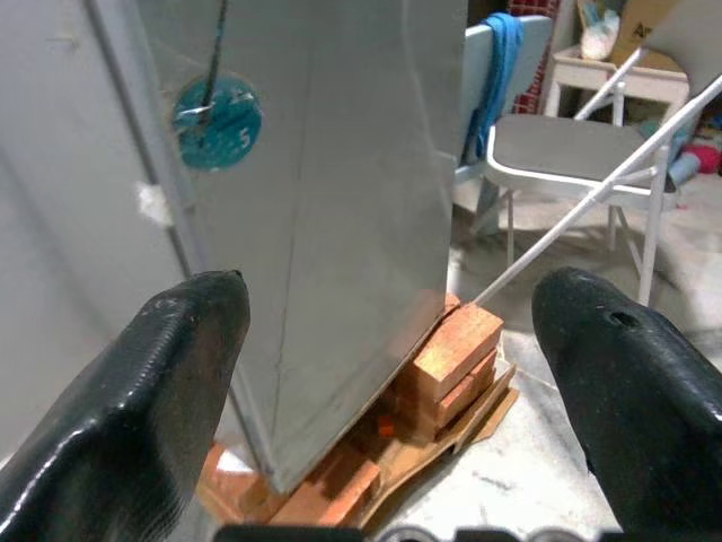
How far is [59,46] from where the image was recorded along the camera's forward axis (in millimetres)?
314

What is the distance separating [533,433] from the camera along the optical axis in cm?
91.0

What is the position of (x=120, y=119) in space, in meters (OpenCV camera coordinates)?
(-0.167, -0.102, 0.310)

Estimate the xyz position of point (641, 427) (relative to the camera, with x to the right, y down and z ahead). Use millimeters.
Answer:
(41, 24, 67)

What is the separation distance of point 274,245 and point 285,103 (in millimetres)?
125

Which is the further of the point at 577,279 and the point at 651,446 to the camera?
the point at 577,279

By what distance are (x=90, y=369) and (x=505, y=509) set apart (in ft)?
2.912

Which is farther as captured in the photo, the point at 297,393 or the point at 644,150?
the point at 644,150

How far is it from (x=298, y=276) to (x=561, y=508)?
67.2 cm

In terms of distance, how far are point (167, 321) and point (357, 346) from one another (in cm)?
56.8

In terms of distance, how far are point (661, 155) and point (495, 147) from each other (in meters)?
0.325

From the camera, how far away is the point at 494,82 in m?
1.078

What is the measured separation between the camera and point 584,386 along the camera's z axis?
0.080 meters

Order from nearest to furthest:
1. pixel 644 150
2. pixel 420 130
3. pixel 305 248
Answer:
pixel 305 248, pixel 420 130, pixel 644 150

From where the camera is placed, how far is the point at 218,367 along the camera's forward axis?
0.272 feet

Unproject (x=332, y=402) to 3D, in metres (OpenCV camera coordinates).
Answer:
(-0.044, 0.183, 0.624)

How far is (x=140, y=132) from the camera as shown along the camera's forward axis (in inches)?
12.08

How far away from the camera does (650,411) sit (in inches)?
2.58

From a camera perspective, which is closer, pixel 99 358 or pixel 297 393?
pixel 99 358

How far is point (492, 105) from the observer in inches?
43.65

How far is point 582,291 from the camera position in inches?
3.34

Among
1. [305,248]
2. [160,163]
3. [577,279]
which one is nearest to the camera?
[577,279]

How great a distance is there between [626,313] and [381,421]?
2.925 feet
